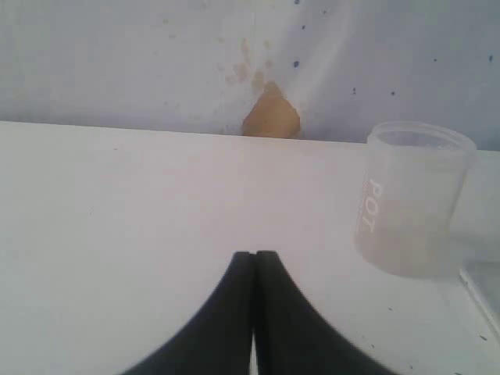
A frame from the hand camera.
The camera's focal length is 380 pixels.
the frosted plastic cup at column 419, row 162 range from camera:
34 cm
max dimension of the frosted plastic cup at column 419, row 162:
15 cm
